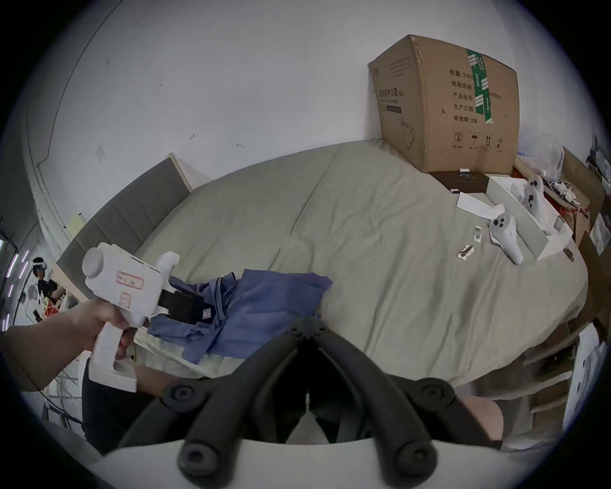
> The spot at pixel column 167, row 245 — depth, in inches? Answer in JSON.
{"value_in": 25.7}
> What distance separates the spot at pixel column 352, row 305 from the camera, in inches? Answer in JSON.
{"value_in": 10.7}
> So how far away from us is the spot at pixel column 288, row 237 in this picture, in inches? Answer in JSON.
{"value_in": 17.4}
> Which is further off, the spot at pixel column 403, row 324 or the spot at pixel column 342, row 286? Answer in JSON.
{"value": "spot at pixel column 342, row 286"}
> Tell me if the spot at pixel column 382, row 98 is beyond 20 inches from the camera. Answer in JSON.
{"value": true}
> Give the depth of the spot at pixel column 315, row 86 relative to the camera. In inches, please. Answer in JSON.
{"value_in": 31.1}
